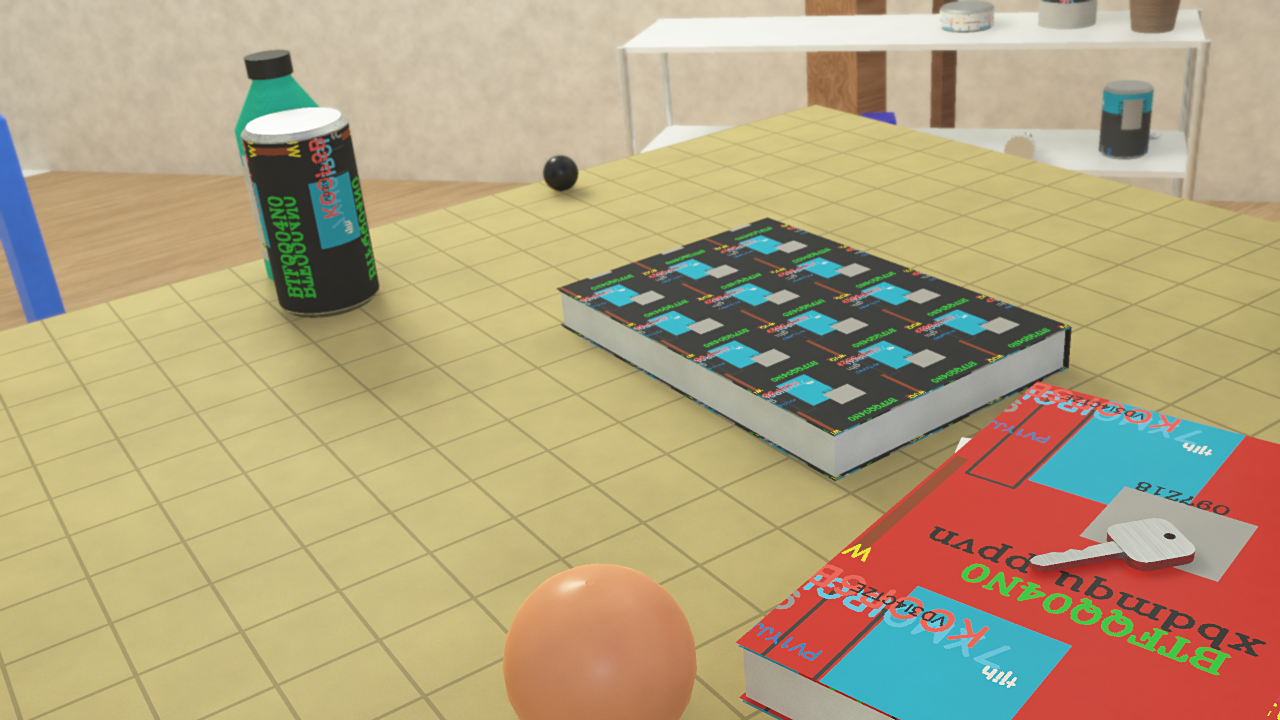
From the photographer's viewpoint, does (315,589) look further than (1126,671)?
Yes

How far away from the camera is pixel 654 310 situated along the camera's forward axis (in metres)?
0.721

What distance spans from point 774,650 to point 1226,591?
0.153 meters

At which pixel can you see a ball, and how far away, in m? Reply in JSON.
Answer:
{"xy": [599, 649], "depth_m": 0.404}

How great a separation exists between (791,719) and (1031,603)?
3.53 inches

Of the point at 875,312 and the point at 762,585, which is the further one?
the point at 875,312

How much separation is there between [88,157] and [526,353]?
14.584 ft

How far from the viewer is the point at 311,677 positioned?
49.3cm

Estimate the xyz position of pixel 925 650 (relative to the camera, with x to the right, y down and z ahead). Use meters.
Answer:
(0.092, 0.094, 0.409)

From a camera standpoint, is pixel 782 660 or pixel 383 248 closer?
pixel 782 660

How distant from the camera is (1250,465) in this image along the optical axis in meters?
0.490

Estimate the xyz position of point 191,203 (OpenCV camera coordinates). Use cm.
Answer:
(-149.9, -52.3, 423.1)

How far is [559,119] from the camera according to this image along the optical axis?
3.989m

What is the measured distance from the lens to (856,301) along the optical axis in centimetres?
70.9

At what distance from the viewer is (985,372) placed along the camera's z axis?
632 mm

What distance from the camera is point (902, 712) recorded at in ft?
1.260

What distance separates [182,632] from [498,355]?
10.55 inches

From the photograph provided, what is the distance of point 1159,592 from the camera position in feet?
1.395
